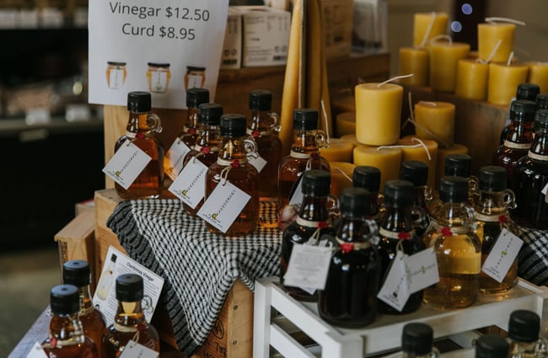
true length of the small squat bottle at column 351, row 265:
15 cm
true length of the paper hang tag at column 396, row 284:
6 cm
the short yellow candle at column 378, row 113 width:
6 cm
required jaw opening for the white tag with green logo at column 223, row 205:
4 cm
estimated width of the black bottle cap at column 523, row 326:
3 cm
